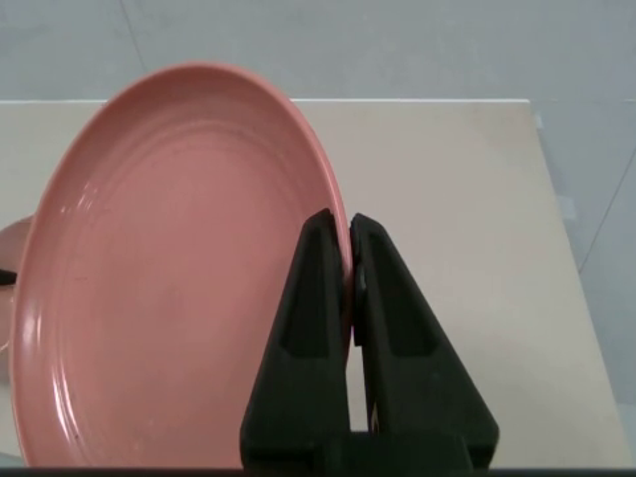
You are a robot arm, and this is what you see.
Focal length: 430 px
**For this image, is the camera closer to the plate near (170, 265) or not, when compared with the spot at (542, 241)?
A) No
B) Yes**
B)

